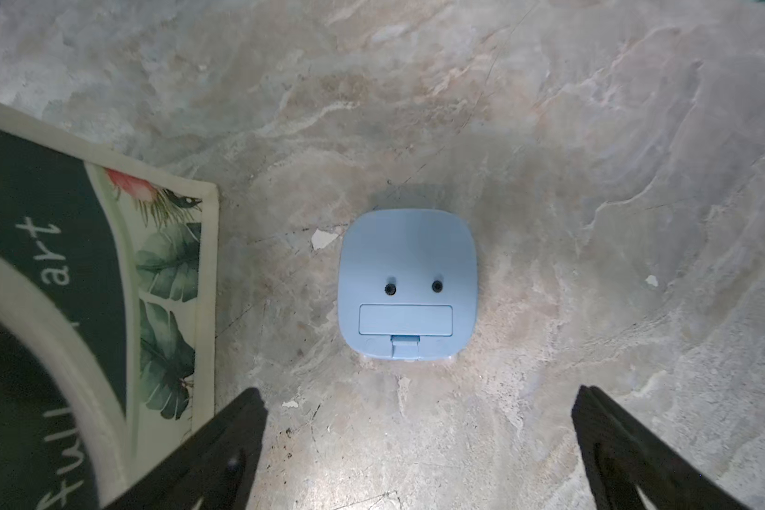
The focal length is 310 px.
- Looking at the small blue square clock, how wide is it in centimetres? A rough figure will do. Just the number.
= 9
- what is distance of the small blue square clock to the camera
Report lengths in centimetres. A rough figure will do. Just the number.
= 20
